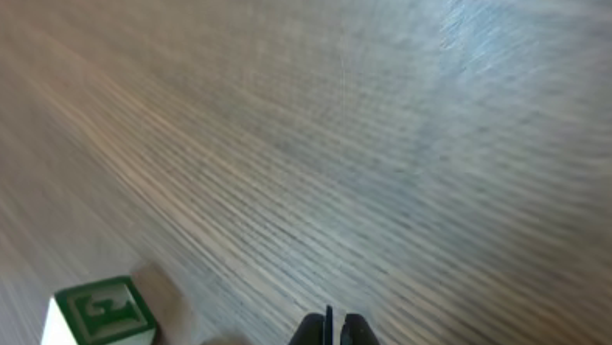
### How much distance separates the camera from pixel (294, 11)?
0.133m

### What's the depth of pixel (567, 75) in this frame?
0.088m

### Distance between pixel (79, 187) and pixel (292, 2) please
0.155m

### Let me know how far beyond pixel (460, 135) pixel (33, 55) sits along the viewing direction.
0.161m

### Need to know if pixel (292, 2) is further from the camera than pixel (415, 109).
yep

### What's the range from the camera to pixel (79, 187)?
0.239m

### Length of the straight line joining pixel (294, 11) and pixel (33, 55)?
0.191m

